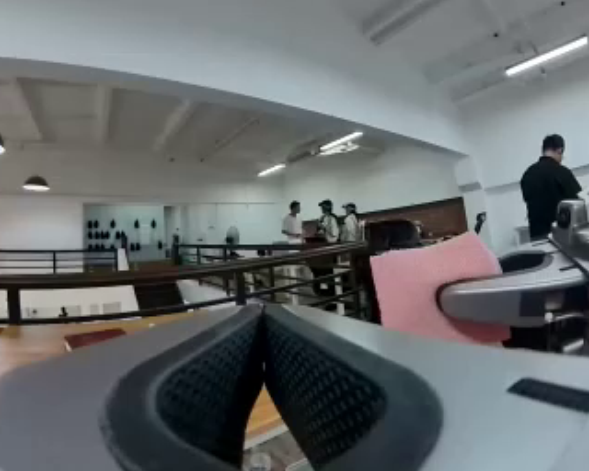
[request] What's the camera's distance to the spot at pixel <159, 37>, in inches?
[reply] 51.5in.
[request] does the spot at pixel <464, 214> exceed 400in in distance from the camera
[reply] No.
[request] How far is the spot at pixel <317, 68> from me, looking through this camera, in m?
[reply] 2.175m.
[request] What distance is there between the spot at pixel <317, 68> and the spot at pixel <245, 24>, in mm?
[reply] 758mm.
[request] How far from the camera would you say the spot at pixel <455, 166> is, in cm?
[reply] 453.1cm.
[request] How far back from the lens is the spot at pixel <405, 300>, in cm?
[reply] 23.0cm.
